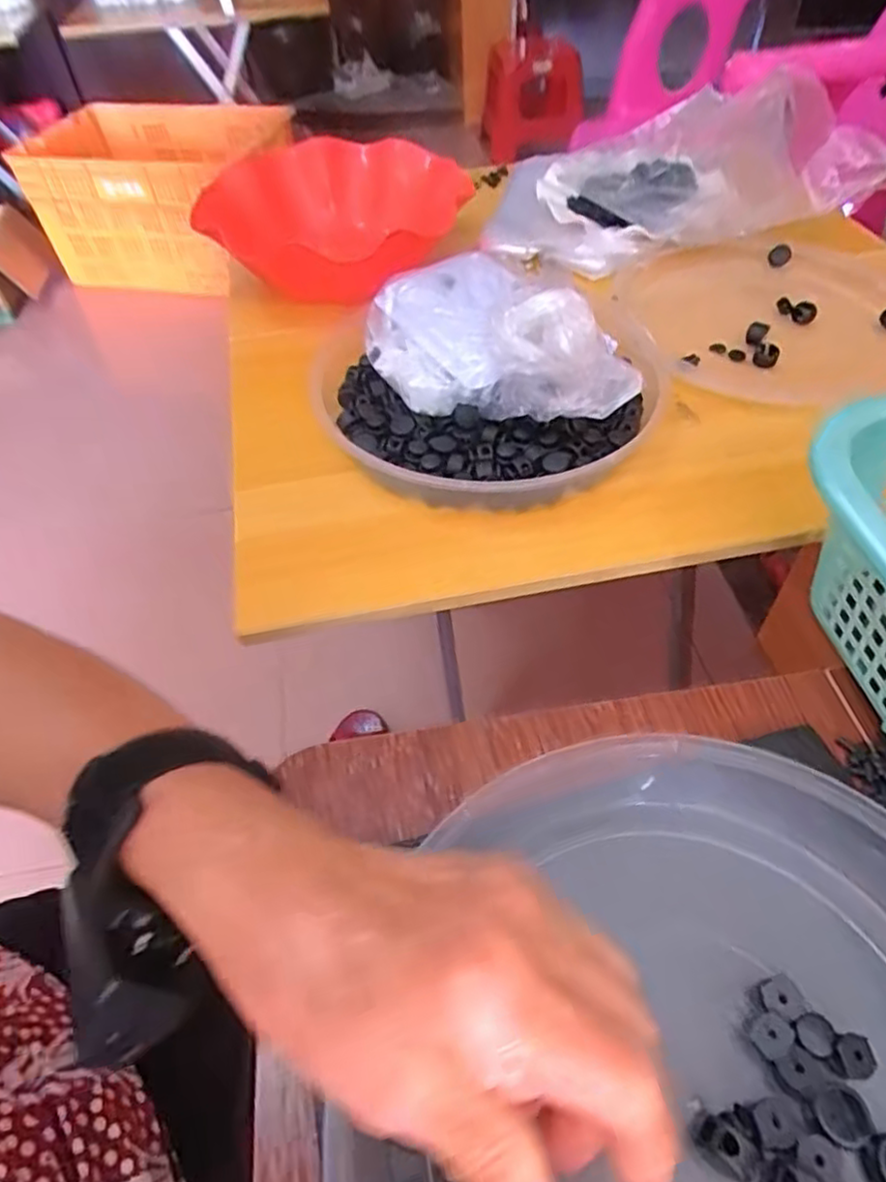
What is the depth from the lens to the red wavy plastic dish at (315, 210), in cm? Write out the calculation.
Edge pixels: (198, 196), (473, 195)
Real span across the view ≈ 25.4 cm
Apparent span = √((473 - 198)² + (196 - 195)²) = 275 px
Focal length ≈ 680 px
Distance from the camera = focal length · real span / apparent span = 680 · 25.4 / 275 = 62.8 cm
